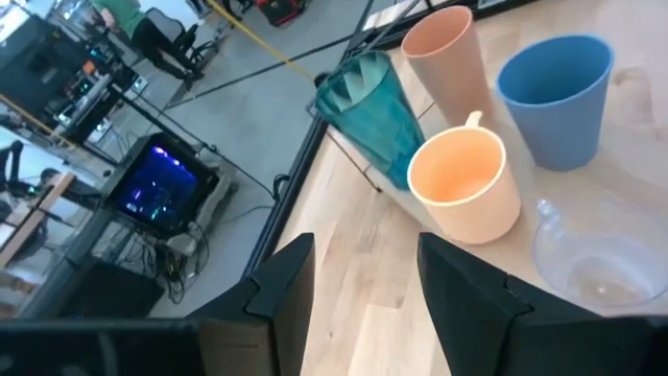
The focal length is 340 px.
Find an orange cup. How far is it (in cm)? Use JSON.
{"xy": [462, 186], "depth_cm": 34.7}
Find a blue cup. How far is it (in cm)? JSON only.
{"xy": [553, 77], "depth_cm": 30.8}
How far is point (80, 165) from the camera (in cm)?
249.3
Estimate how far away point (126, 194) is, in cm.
204.7
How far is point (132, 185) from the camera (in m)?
2.070
